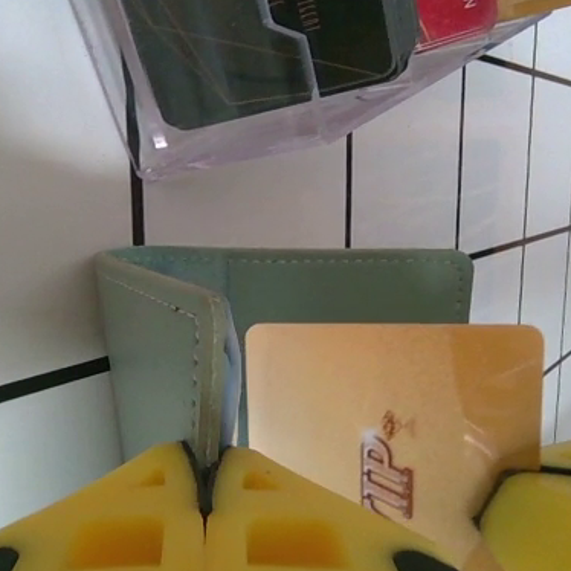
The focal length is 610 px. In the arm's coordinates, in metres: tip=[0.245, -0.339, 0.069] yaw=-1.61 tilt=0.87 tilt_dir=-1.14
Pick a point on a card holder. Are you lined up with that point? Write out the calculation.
Card holder: at (180, 307)
Where the gripper would land if it went straight down: (11, 395)
Error right in the image ≈ 0.000 m
Error up in the image ≈ 0.027 m
Image right, in the arm's axes = (cos(yaw), sin(yaw)) = (cos(-1.61), sin(-1.61)) = (-0.039, -0.999)
Image up, in the arm's axes = (-sin(yaw), cos(yaw)) = (0.999, -0.039)
Move = error right · image right + error up · image up = 0.000 · (-0.039, -0.999) + 0.027 · (0.999, -0.039) = (0.027, -0.001) m
Target = tip + move = (0.245, -0.339) + (0.027, -0.001) = (0.272, -0.340) m
Distance to move = √(0.027² + (-0.001)²) = 0.027 m
Lined up (within 0.02 m)? 0.027 ≥ 0.02, so no
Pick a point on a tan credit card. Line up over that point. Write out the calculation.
Tan credit card: at (405, 417)
Where the gripper would land if it went straight down: (11, 395)
Error right in the image ≈ 0.040 m
Error up in the image ≈ 0.004 m
Image right, in the arm's axes = (cos(yaw), sin(yaw)) = (cos(-1.61), sin(-1.61)) = (-0.039, -0.999)
Image up, in the arm's axes = (-sin(yaw), cos(yaw)) = (0.999, -0.039)
Move = error right · image right + error up · image up = 0.040 · (-0.039, -0.999) + 0.004 · (0.999, -0.039) = (0.002, -0.040) m
Target = tip + move = (0.245, -0.339) + (0.002, -0.040) = (0.247, -0.379) m
Distance to move = √(0.002² + (-0.040)²) = 0.040 m
Lined up already (within 0.02 m)? 0.040 ≥ 0.02, so no
